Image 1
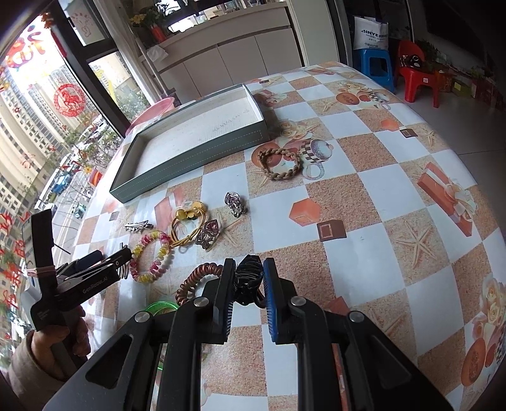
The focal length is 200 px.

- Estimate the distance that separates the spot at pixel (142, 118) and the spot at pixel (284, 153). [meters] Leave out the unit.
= 1.323
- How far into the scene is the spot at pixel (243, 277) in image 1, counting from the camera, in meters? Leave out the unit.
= 0.107
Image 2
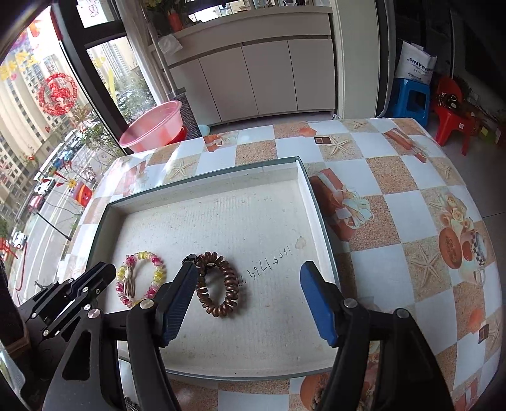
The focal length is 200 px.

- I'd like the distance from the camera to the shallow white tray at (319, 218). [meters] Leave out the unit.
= 0.165
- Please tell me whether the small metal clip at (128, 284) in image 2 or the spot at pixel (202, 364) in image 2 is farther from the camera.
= small metal clip at (128, 284) in image 2
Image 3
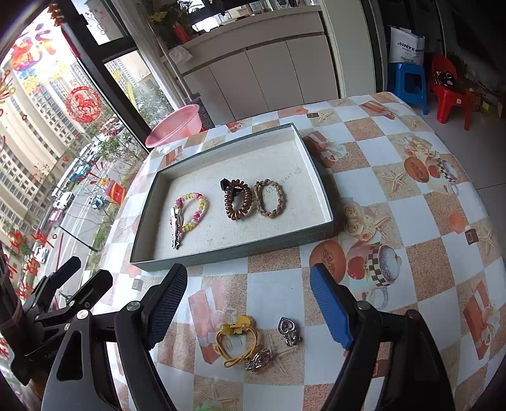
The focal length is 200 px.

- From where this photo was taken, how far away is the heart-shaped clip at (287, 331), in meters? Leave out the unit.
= 0.167
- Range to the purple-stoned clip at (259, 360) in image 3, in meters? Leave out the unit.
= 0.152
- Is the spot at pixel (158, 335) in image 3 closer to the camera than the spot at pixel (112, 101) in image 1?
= yes
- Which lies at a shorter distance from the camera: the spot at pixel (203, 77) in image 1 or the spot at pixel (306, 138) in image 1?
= spot at pixel (306, 138) in image 1
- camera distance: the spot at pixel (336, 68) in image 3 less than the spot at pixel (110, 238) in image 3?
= no
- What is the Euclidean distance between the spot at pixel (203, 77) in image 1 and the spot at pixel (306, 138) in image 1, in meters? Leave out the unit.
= 1.453
